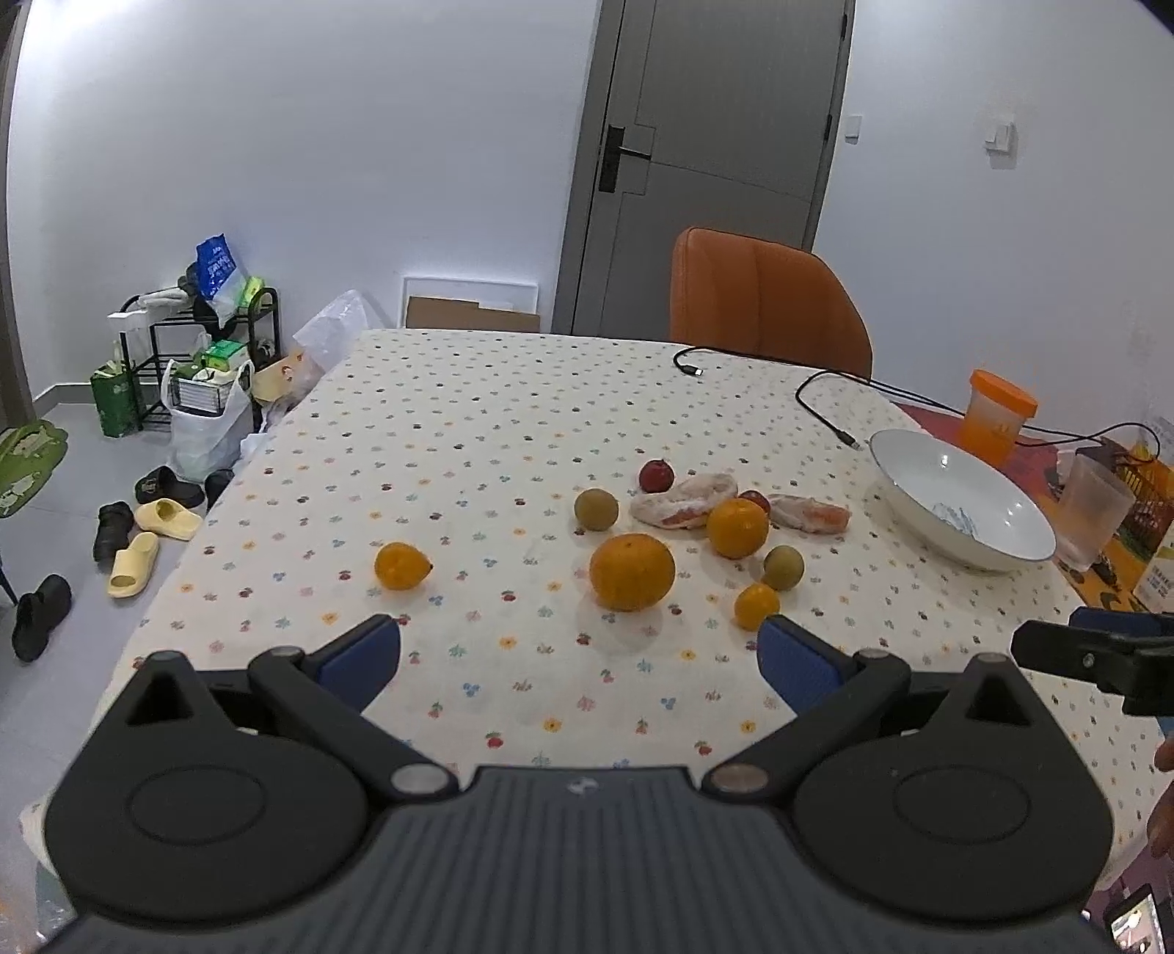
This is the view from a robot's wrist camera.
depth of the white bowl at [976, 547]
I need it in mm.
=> 324 millimetres
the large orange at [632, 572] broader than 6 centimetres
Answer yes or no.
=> No
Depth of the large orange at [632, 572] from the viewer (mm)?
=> 266 millimetres
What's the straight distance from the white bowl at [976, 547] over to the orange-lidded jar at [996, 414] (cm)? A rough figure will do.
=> 32 centimetres
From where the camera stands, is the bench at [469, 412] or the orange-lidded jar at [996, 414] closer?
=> The bench
